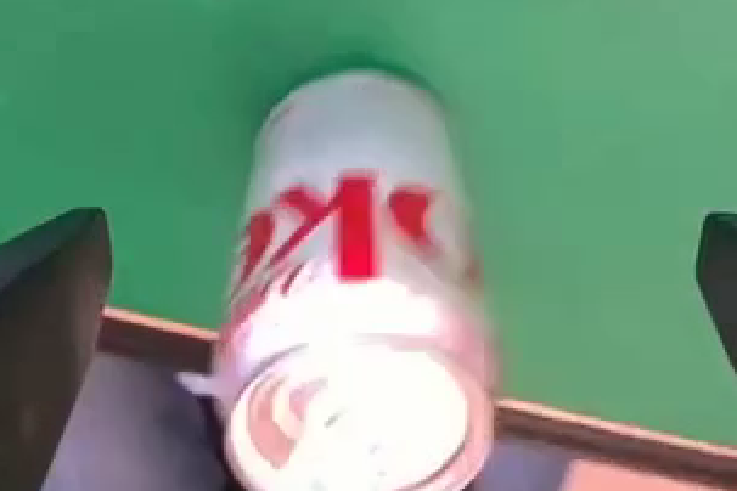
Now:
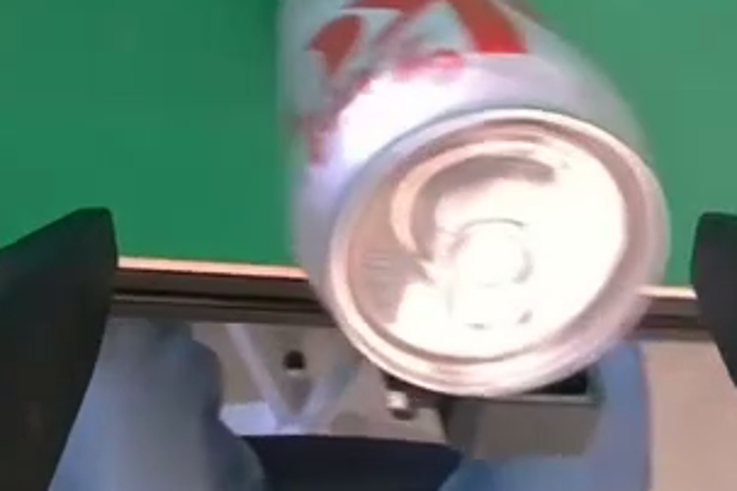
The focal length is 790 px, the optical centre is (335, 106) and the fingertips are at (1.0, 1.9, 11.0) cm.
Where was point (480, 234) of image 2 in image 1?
[353, 415]
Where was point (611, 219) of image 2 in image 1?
[457, 415]
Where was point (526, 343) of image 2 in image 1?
out of view
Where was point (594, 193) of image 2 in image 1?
[446, 396]
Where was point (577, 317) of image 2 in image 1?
[417, 482]
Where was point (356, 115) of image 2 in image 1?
[257, 321]
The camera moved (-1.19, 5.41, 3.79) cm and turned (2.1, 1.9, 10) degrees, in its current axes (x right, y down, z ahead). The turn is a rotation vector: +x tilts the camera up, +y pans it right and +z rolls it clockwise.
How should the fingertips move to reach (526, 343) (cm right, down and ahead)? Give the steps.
In image 1: out of view, so can't triangulate
Depth by eye ≈ 12.9 cm
Right of the camera = (x − centre x) × depth ÷ focal length = (526 − 335) × 12.9 ÷ 790 = 3.1 cm
Down from the camera = (y − centre y) × depth ÷ focal length = (343 − 106) × 12.9 ÷ 790 = 3.9 cm
Offset = (right, down, depth) − fingertips = (3.1, 3.9, 12.9) − (1.0, 1.9, 11.0) = (2.1, 2.0, 1.9) cm
Is that point where the fingertips would close? no
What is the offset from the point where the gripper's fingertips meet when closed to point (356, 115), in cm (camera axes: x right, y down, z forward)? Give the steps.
In image 1: (257, 321)
Lens distortion: small
With the camera's turn undone = (257, 321) rotated by (-2.1, -1.9, -10) degrees = (271, 366)
Parallax in y = 366 − 115 = 251 px
Pixels from centre = 366 − 106 = 260 px
Depth = (focal length × move down − pixels from centre × move ahead) ÷ parallax = (790 × 5.41 − 260 × 3.79) ÷ 251 = (4273.9 − 985.4) ÷ 251 = 3288.5 ÷ 251 = 13.1 cm
Right of the camera = (x − centre x) × depth ÷ focal length = (356 − 335) × 13.1 ÷ 790 = 0.3 cm
Down from the camera = (y − centre y) × depth ÷ focal length = (115 − 106) × 13.1 ÷ 790 = 0.1 cm
Offset = (right, down, depth) − fingertips = (0.3, 0.1, 13.1) − (1.0, 1.9, 11.0) = (-0.7, -1.8, 2.1) cm
Is that point where the fingertips would close? no
